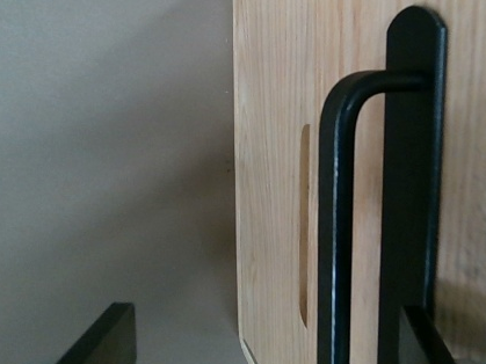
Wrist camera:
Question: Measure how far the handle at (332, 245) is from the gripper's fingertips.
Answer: 1.5 inches

